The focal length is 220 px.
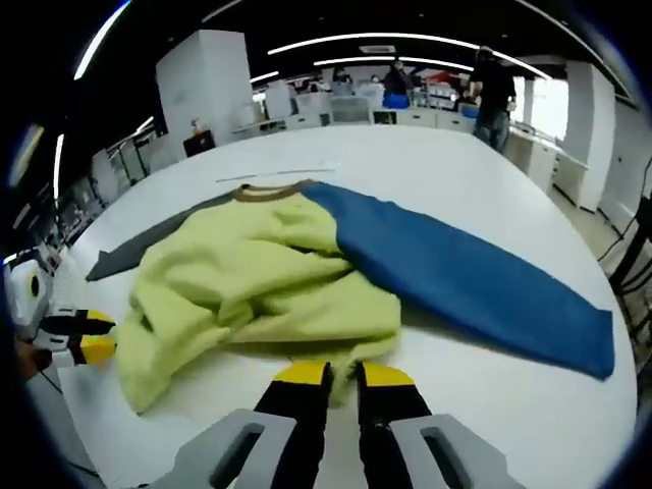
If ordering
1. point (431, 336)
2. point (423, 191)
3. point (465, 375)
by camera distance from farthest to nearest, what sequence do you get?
1. point (423, 191)
2. point (431, 336)
3. point (465, 375)

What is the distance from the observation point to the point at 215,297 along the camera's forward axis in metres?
0.118

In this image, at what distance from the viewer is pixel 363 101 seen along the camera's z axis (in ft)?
5.390

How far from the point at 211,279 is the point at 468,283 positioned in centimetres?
18.6

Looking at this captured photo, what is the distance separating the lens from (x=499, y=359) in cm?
10.4

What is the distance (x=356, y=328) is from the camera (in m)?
0.114

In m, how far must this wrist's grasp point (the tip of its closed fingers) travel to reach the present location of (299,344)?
0.036

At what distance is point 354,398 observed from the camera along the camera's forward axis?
100 millimetres

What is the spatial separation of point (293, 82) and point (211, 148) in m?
3.159

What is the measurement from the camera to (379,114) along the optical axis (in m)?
1.754

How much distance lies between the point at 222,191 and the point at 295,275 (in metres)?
0.351

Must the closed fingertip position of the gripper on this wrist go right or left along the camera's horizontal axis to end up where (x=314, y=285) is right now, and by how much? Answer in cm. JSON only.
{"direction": "left", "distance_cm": 2.7}

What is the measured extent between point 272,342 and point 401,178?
0.295 meters

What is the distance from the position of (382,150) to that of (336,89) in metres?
3.723

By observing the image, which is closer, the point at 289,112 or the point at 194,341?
the point at 194,341

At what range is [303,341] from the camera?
0.129 meters

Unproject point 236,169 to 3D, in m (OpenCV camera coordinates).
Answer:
(-0.259, -0.237, 0.473)

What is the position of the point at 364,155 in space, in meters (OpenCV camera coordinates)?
(0.055, -0.227, 0.418)

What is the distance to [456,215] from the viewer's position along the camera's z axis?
227 mm

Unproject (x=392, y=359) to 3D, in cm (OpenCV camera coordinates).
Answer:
(3.3, 5.9, 11.9)

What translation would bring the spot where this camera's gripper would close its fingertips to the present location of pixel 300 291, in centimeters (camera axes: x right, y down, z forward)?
(-3.5, -3.7, 0.5)

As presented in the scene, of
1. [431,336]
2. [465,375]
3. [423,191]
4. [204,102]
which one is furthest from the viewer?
[204,102]

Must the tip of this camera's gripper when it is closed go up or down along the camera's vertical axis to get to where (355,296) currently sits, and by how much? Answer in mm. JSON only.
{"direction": "up", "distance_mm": 34}

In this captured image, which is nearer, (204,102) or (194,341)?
(194,341)

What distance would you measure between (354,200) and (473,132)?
7.369 ft

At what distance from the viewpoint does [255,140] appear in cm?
82.4

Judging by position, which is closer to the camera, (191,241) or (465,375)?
(465,375)
